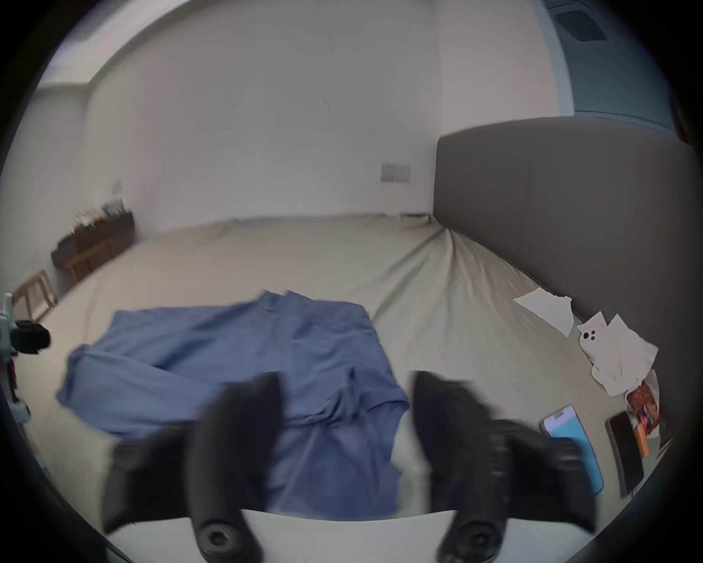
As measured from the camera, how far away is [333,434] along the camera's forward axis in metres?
0.193

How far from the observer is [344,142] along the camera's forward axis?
102.1 centimetres

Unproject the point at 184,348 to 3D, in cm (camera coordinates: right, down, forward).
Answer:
(-27.7, 11.1, 26.9)

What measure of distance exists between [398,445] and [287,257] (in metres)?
0.574

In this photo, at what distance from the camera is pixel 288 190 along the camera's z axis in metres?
1.125

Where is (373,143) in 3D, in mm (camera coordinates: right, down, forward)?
(122, -780, 1030)

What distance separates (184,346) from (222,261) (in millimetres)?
420

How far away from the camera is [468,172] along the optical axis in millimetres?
757

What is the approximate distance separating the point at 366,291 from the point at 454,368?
0.245m

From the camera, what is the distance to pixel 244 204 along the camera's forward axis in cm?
113.3

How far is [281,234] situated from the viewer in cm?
86.7

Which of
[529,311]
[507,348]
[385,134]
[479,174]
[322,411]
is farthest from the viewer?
[385,134]

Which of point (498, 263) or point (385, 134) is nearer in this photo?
point (498, 263)

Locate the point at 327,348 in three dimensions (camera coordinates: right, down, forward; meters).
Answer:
(-0.035, 0.098, 0.296)

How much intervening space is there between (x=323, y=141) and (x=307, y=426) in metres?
1.247

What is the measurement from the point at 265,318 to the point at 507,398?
1.324ft

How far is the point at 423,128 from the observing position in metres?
0.988

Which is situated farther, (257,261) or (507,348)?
(257,261)

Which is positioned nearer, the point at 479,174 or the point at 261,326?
the point at 261,326

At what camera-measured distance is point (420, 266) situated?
0.569m

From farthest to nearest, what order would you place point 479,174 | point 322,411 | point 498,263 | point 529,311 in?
point 479,174
point 498,263
point 529,311
point 322,411

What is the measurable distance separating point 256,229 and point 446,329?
0.936 metres

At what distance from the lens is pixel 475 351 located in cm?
29.3
